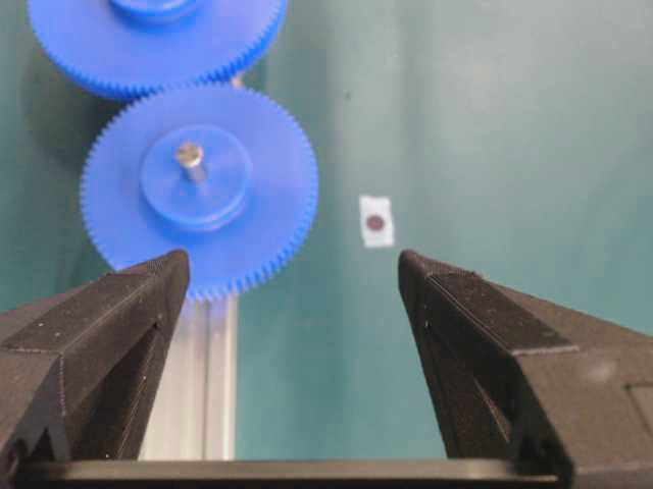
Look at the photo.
farther object (the spot at pixel (589, 462) | the larger gear at (153, 42)) = larger gear at (153, 42)
the spot at pixel (120, 301) camera depth (cm) = 12.0
lens-to-small gear at (198, 189) distance (cm) = 32.4
the white tag at (377, 221)/the spot at pixel (187, 223) closer to camera = spot at pixel (187, 223)
the white tag at (377, 221) / the small gear at (198, 189) distance (cm) = 11.4
the spot at pixel (256, 121) distance from lens (cm) = 34.8
the spot at pixel (462, 242) observed depth (cm) = 37.9
